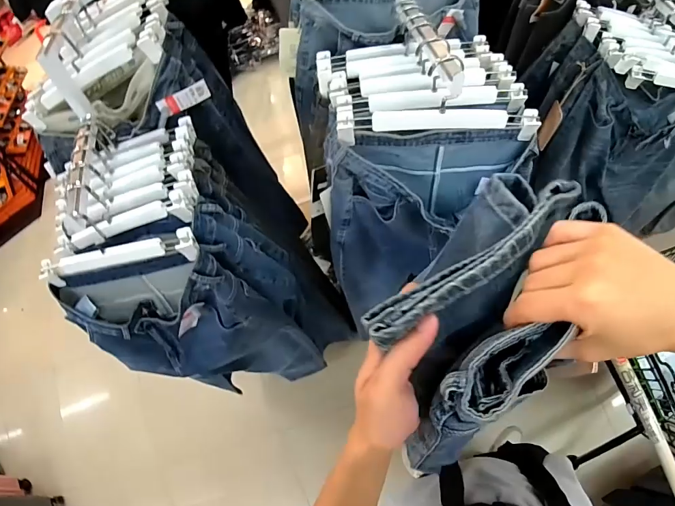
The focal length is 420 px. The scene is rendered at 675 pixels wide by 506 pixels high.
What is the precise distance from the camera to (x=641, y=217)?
54.02 inches

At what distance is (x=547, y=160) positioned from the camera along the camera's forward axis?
3.114 feet

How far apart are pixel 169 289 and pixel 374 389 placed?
53.2cm

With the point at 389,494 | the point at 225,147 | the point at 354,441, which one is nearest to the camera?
the point at 354,441

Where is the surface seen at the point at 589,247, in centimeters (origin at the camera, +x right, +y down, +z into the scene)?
(15.0, -0.4, 21.9)

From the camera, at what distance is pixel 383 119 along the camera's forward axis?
0.592m

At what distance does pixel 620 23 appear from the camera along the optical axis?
63.1 centimetres

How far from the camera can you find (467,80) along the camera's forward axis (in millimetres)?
589

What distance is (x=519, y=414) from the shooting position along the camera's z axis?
1.524m

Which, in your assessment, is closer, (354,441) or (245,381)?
(354,441)

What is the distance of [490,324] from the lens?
0.286 m

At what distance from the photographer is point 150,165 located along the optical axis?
2.036ft

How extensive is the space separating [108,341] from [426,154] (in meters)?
0.658

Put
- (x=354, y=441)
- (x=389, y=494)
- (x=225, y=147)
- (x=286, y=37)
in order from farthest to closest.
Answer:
(x=225, y=147), (x=286, y=37), (x=389, y=494), (x=354, y=441)

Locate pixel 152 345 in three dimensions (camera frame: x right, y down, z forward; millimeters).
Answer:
(-375, 173, 758)

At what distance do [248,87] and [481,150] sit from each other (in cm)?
217.4

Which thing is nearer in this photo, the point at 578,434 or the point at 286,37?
the point at 286,37

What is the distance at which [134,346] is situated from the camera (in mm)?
733

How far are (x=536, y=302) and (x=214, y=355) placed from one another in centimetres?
69.4

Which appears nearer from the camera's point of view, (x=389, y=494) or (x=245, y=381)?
(x=389, y=494)

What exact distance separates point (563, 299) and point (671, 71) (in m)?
0.730

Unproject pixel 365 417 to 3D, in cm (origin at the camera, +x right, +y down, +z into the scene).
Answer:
(1.6, 11.4, 27.5)

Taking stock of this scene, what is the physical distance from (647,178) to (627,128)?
0.695 feet
